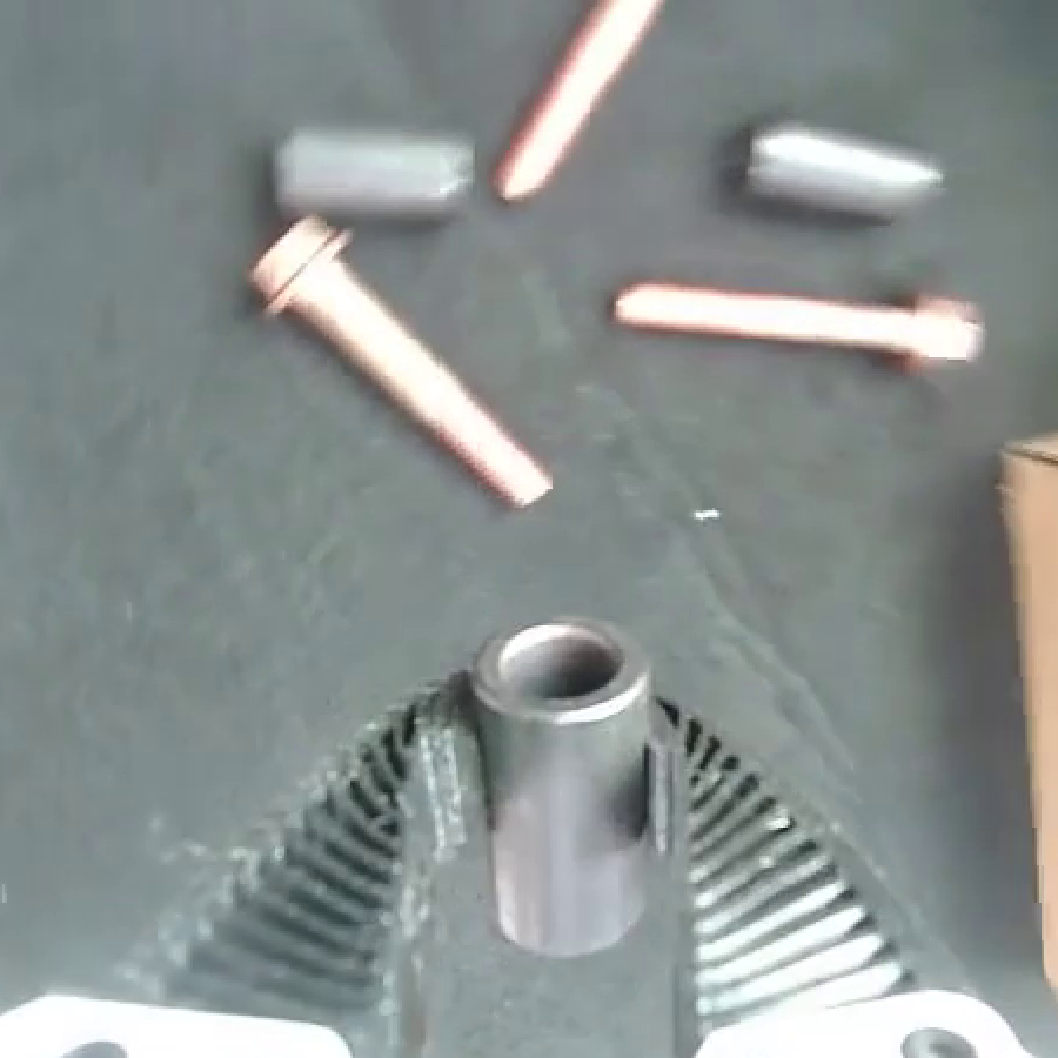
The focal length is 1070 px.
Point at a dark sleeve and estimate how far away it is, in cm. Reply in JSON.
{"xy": [560, 802], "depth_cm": 11.9}
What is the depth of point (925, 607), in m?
0.27
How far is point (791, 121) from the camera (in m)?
0.23
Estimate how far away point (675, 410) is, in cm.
24.2
